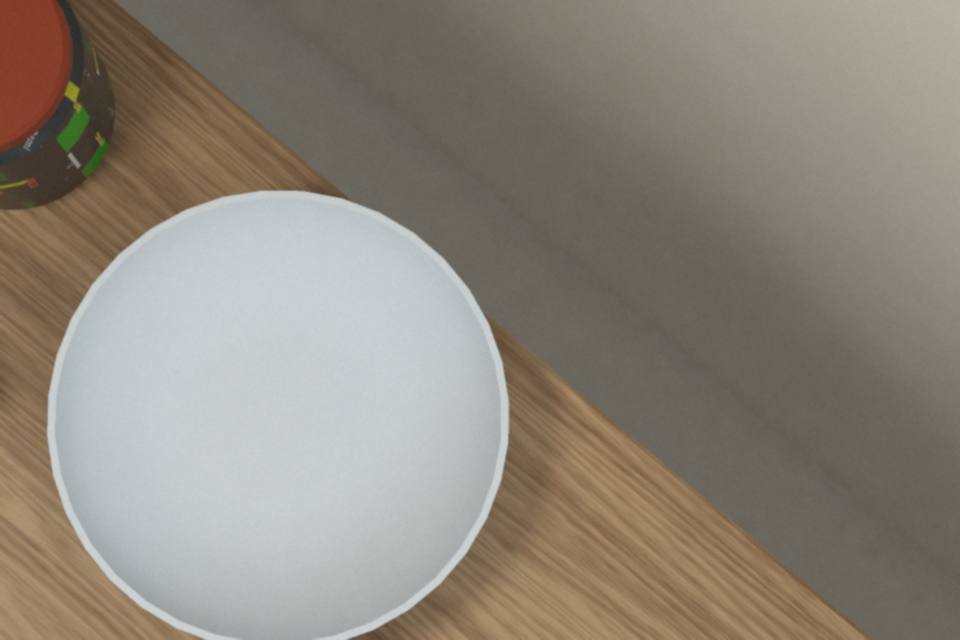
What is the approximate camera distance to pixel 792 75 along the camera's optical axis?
3.534 feet

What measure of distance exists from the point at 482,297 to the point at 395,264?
86.3 cm

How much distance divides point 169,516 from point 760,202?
0.401 m

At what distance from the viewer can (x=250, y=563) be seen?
3.489ft

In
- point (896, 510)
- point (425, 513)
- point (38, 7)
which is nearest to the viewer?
point (38, 7)

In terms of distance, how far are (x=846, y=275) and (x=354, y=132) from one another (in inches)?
27.17

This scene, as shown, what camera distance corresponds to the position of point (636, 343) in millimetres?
1923

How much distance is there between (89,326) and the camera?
1045 millimetres

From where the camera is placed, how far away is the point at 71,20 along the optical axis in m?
0.983

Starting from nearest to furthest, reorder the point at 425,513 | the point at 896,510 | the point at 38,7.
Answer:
1. the point at 38,7
2. the point at 425,513
3. the point at 896,510

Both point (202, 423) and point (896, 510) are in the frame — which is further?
point (896, 510)

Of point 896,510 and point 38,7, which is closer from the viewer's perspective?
point 38,7

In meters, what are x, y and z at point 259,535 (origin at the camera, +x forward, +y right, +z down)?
(1.070, -0.093, 0.091)

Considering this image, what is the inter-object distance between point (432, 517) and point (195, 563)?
0.100m

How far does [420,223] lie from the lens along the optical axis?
1.929 meters

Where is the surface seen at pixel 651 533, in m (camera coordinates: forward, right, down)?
(1.079, 0.073, 0.091)

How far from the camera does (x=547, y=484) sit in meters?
1.080

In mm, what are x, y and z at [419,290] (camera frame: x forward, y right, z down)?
(1062, -25, -12)

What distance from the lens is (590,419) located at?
1.083 m

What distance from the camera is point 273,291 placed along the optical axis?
3.536 feet

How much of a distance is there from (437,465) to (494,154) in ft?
2.410

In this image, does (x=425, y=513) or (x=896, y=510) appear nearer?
(x=425, y=513)

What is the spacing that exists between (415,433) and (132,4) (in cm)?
94.5
